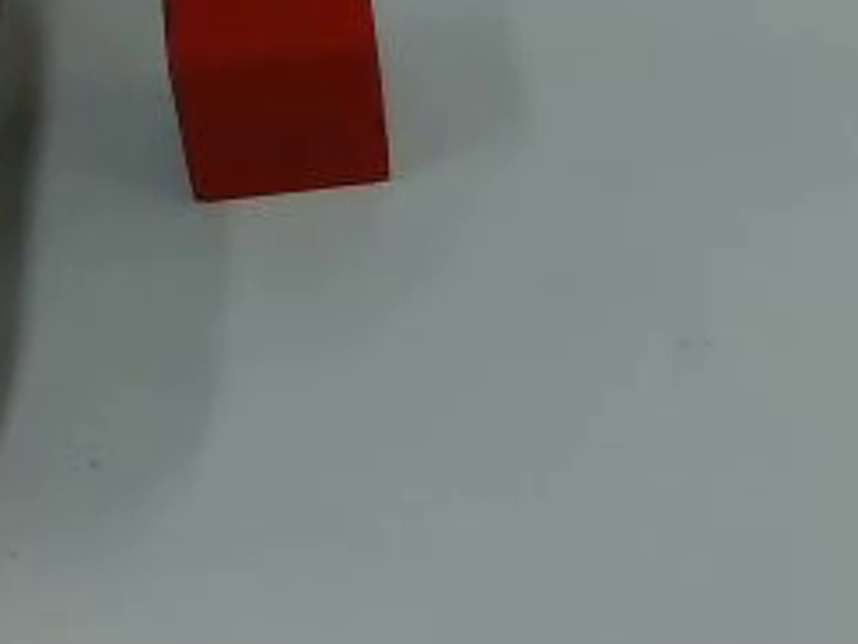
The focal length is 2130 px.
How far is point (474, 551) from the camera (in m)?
0.459
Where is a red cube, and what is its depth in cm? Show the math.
Position in the image: (274, 54)
Edges: (170, 67), (376, 45)
Apparent size = sqrt((376 - 170)^2 + (67 - 45)^2) = 207 px
Actual size ≈ 4.8 cm
Distance = focal length * actual size / apparent size = 2130 * 4.8 / 207 = 49.4 cm
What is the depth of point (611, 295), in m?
0.504
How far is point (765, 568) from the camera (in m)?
0.454
